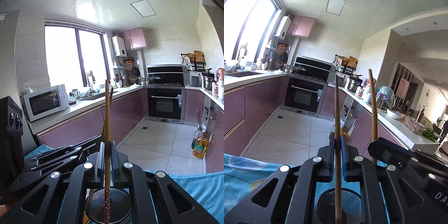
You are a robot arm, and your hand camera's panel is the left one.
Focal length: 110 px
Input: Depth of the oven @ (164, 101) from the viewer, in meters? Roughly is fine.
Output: Approximately 2.05 meters.
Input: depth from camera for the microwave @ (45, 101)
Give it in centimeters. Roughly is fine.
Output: The microwave @ (45, 101) sits about 83 centimeters away.
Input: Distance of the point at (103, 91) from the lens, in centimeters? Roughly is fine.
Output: Close to 198 centimeters.
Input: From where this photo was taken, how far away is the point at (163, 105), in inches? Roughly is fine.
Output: Close to 82 inches.
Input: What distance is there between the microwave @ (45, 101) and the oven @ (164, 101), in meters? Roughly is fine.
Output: I'd say 2.12 meters.
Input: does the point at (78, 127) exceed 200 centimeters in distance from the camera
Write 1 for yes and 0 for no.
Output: 0
